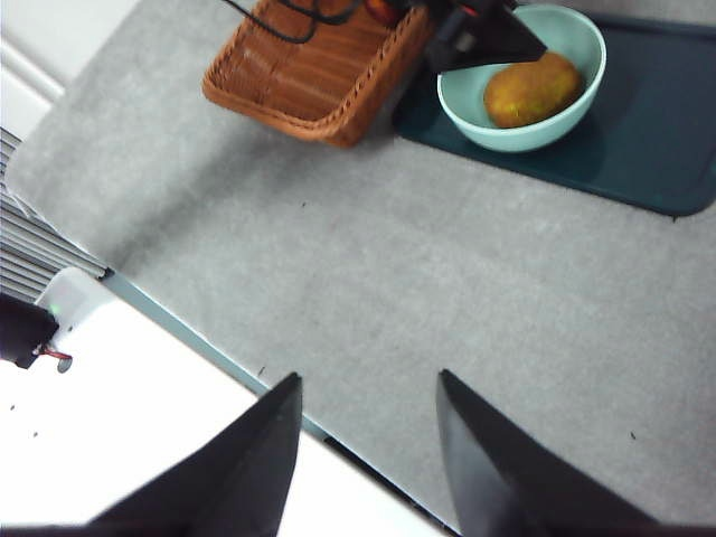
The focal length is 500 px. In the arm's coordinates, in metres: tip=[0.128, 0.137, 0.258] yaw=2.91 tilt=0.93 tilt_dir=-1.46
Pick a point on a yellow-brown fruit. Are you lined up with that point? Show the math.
Yellow-brown fruit: at (531, 90)
Spot straight below the gripper: (522, 480)
Gap right in the picture ≈ 0.051 m
Gap up in the picture ≈ 0.264 m
Picture right, in the arm's axes = (cos(yaw), sin(yaw)) = (cos(2.91), sin(2.91)) = (-0.973, 0.230)
Picture up, in the arm's axes = (-sin(yaw), cos(yaw)) = (-0.230, -0.973)
Move = gap right × picture right + gap up × picture up = 0.051 × (-0.973, 0.230) + 0.264 × (-0.230, -0.973) = (-0.110, -0.245) m
Goal = tip + move = (0.128, 0.137) + (-0.110, -0.245) = (0.018, -0.108) m
Distance to move = √((-0.110)² + (-0.245)²) = 0.269 m
Lined up (within 0.02 m)? 0.269 ≥ 0.02, so no
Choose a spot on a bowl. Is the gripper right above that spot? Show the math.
Bowl: at (509, 132)
Spot straight below the gripper: (522, 480)
Gap right in the picture ≈ 0.030 m (measured parallel to the ground, though from here the point appears left of the landing spot)
Gap up in the picture ≈ 0.224 m
Picture right, in the arm's axes = (cos(yaw), sin(yaw)) = (cos(2.91), sin(2.91)) = (-0.973, 0.230)
Picture up, in the arm's axes = (-sin(yaw), cos(yaw)) = (-0.230, -0.973)
Move = gap right × picture right + gap up × picture up = 0.030 × (-0.973, 0.230) + 0.224 × (-0.230, -0.973) = (-0.081, -0.211) m
Goal = tip + move = (0.128, 0.137) + (-0.081, -0.211) = (0.047, -0.074) m
Distance to move = √((-0.081)² + (-0.211)²) = 0.226 m
Lined up (within 0.02 m)? 0.226 ≥ 0.02, so no
